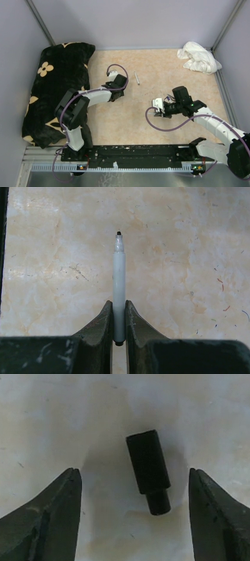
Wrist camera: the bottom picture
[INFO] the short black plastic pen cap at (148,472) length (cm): 4
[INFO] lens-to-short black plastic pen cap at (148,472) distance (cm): 15
